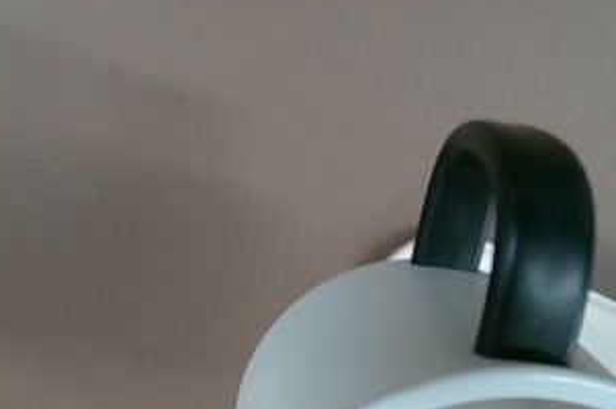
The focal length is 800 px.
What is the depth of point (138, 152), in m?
0.337
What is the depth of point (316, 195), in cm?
34.2
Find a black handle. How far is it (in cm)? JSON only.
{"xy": [514, 172], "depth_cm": 12.1}
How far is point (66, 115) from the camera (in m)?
0.333
